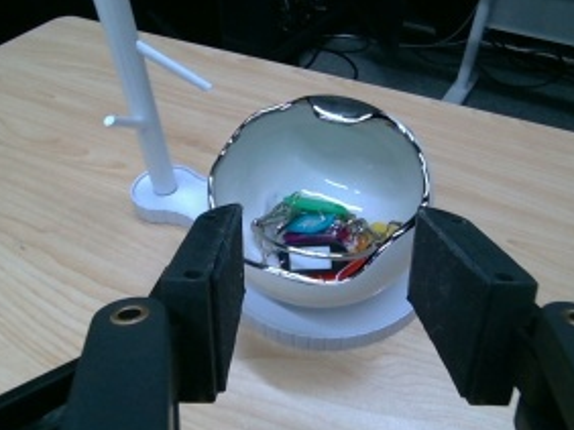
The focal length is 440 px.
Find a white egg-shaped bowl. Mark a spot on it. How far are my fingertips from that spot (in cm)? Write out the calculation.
Where the fingertips would meet: at (327, 251), depth ≈ 11.2 cm
White egg-shaped bowl: at (320, 145), depth ≈ 30.8 cm
Ahead = object depth − fingertip depth = 30.8 − 11.2 = 19.6 cm
Right of the fingertips ≈ 1.1 cm
Down from the fingertips ≈ -6.2 cm
Total distance = √(ahead² + right² + down²) = √(19.6² + 1.1² + (-6.2)²) = 20.6 cm
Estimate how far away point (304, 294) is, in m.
0.244
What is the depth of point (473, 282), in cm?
7.6
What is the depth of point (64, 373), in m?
0.067
